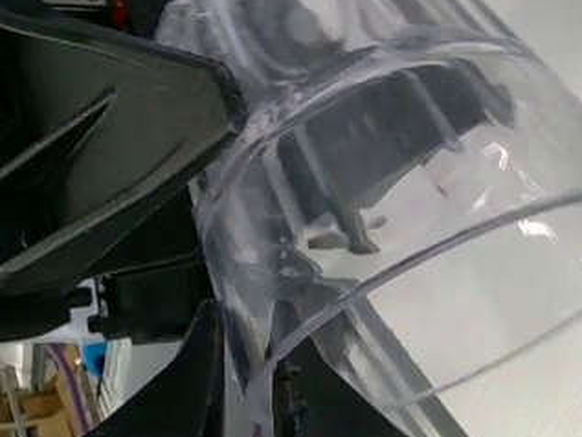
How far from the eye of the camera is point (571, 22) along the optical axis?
1.071 feet

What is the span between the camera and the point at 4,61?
17.6 cm

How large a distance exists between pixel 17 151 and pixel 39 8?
1.37 inches

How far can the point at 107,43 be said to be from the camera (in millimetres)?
140

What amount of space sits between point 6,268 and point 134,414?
83 millimetres

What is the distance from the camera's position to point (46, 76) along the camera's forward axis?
0.530ft

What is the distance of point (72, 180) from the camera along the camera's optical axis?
160 millimetres

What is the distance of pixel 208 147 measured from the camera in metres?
0.124

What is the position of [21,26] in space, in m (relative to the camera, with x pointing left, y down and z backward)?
(0.057, -0.040, -0.150)

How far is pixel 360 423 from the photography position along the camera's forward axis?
8.5cm

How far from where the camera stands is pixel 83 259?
16.1 cm

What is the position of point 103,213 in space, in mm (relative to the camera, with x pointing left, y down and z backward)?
(38, -1, -143)

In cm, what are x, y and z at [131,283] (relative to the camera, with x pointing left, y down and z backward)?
(10.9, 4.5, -48.7)

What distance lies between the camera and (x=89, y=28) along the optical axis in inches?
5.82
